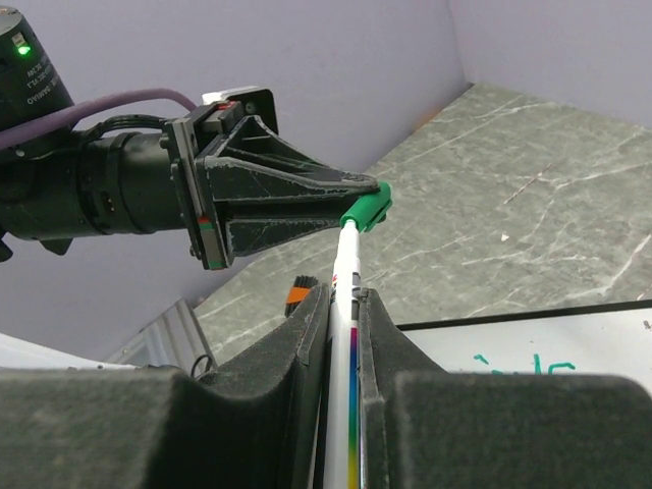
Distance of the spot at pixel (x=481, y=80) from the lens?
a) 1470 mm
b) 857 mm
b
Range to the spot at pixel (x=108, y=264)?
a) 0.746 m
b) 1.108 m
a
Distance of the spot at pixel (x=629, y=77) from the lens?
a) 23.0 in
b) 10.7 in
a
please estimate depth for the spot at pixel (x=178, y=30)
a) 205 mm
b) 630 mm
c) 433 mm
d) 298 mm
b
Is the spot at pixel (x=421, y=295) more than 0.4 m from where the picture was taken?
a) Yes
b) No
a
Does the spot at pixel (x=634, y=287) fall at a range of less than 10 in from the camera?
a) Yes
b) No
b
